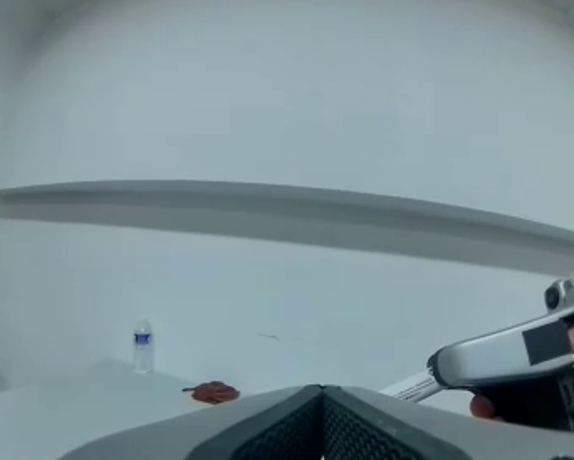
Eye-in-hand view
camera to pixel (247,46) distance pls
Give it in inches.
It's 31.5 in away.
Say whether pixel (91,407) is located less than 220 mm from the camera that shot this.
No
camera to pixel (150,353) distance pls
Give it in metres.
0.806 m from the camera.
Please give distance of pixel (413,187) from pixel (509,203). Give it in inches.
12.1 in or so.
